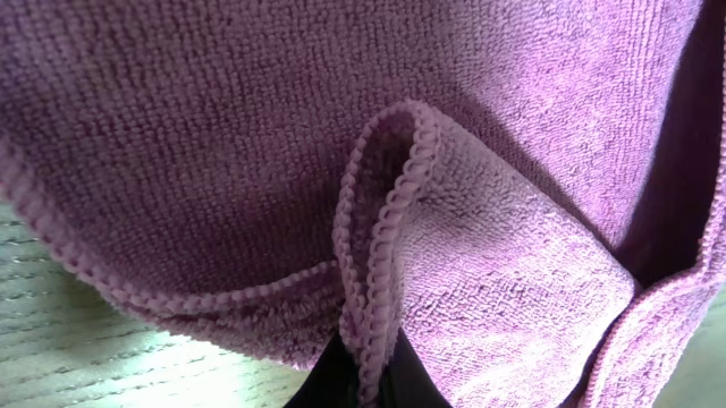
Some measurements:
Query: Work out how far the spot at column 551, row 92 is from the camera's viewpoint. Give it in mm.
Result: 114
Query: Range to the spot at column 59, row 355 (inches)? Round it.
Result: 3
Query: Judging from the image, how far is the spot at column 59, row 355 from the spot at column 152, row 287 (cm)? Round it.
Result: 2
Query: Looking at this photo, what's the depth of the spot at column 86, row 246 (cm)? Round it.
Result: 7
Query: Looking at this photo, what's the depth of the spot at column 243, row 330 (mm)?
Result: 88
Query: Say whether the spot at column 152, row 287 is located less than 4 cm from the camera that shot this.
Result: No.
